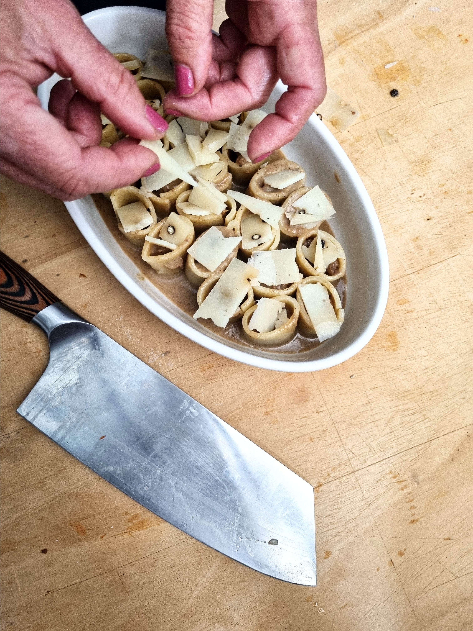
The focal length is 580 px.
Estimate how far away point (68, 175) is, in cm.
24.4
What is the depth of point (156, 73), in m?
0.326
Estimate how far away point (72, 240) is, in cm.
33.3
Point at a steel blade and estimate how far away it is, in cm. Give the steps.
Pixel: (169, 452)
Endpoints: (35, 323), (315, 573)
Apparent span = sqrt((315 - 35)^2 + (573 - 323)^2) = 375 px
Real span ≈ 20.0 cm
Depth = focal length * real span / apparent span = 580 * 20.0 / 375 = 30.9 cm
